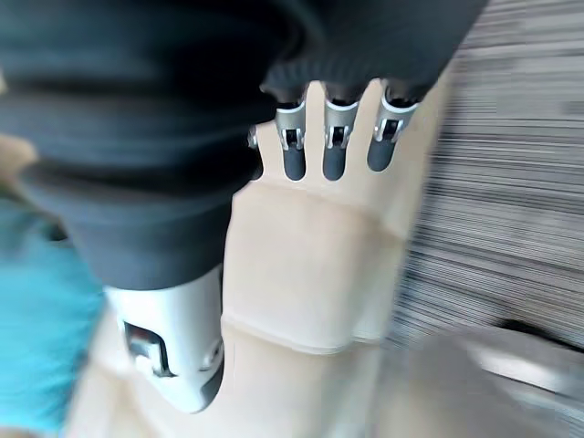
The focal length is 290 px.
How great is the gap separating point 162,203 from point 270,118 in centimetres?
3.4

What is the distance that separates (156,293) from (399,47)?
0.286 feet

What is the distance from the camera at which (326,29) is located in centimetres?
6.3

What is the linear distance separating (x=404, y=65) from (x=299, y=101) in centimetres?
6.3

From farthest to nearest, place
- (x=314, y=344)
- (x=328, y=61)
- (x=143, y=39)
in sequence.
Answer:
(x=314, y=344), (x=328, y=61), (x=143, y=39)

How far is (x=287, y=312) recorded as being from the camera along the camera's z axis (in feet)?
1.33

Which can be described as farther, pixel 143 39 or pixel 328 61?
pixel 328 61

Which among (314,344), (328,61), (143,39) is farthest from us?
(314,344)

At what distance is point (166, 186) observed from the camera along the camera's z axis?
2.25 inches

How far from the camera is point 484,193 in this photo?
0.58 m

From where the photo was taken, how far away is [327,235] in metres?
0.41

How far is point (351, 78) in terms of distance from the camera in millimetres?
84

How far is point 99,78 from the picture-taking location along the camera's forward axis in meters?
0.05

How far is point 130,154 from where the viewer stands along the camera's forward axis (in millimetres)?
53

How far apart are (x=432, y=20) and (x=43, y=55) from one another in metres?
0.08

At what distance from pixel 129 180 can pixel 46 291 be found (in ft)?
1.93

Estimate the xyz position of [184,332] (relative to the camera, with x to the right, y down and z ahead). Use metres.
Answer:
(-0.026, 0.028, 0.080)

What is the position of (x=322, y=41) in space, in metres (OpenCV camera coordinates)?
(0.010, -0.044, 0.067)

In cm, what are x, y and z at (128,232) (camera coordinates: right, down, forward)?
(-3.1, 0.0, 6.0)

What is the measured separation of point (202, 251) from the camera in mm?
72

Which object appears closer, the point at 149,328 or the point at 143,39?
the point at 143,39

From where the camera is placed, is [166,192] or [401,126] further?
[401,126]

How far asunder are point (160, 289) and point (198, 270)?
0.40 inches
